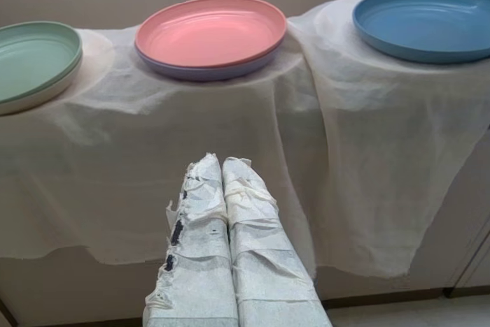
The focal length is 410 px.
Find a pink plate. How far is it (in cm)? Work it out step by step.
Position in the image: (218, 31)
Opposite edges: (137, 31), (285, 31)
Span in the image = 285 - 137 = 148 px
Real span ~ 20.2 cm
Distance from the camera = focal length * real span / span in the image = 410 * 20.2 / 148 = 56.0 cm
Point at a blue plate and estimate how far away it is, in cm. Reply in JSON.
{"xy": [430, 25], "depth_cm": 56.3}
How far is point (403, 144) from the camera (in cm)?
51.4
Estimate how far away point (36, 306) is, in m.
0.75
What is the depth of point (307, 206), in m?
0.56
